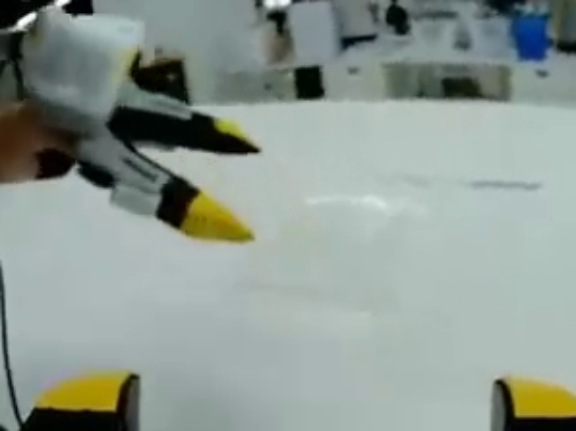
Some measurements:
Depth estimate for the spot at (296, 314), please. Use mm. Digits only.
377
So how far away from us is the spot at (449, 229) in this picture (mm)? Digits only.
476
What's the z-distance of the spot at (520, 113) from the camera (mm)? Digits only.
957
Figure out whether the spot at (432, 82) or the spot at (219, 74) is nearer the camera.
spot at (219, 74)
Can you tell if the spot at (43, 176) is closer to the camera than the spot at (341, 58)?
yes
